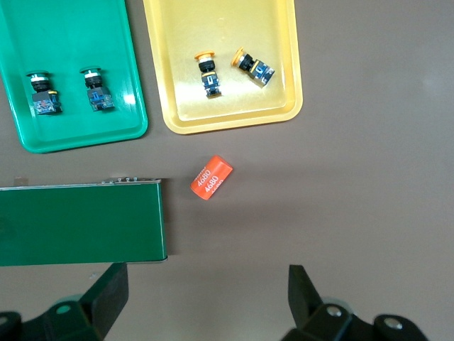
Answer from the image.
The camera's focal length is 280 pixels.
* **jaw alignment to the yellow tray @ x=234, y=118 (cm; positive means right and up):** [2.5, 11.9]
* **depth to the yellow tray @ x=234, y=118 (cm):** 53.3
